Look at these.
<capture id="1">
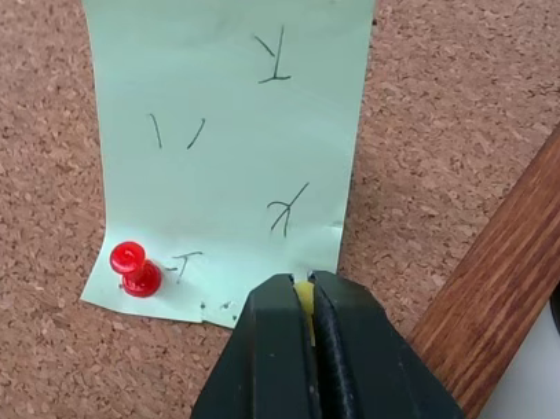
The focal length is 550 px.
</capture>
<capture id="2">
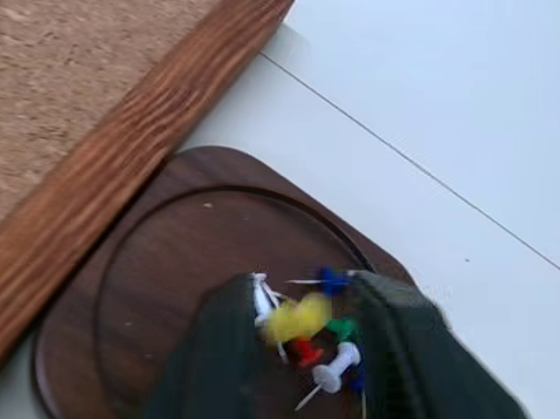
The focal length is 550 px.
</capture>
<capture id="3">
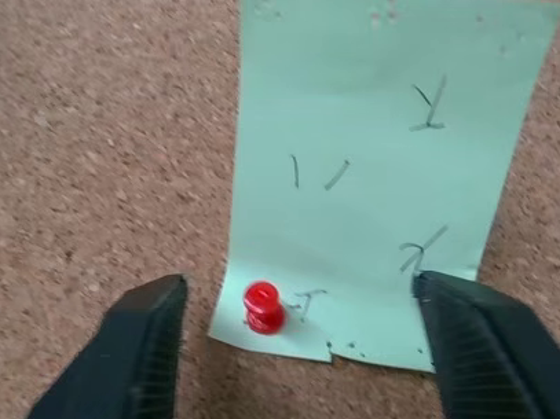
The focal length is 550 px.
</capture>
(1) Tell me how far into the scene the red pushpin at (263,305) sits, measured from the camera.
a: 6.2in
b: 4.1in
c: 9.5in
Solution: b
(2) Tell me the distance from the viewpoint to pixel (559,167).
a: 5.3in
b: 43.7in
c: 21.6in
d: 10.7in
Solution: a
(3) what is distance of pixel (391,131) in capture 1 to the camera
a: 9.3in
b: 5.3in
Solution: b
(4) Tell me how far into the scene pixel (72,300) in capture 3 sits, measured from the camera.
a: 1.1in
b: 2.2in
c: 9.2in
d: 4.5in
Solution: d
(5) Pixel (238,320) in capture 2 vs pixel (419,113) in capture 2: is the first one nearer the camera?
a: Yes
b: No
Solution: a
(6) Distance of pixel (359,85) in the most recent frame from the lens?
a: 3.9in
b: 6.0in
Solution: a
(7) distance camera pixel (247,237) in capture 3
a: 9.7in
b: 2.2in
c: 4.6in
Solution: c
